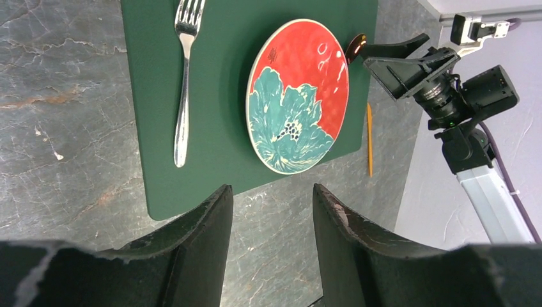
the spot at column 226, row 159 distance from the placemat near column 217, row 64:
11.8 cm
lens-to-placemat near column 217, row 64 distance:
31.7 cm
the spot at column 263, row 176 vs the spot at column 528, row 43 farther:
the spot at column 528, row 43
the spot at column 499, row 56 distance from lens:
71.5 cm
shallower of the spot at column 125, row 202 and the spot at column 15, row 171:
the spot at column 15, row 171
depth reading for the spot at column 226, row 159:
36.0 cm
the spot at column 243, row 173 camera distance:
38.7 cm
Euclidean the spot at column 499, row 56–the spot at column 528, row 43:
5.7 cm
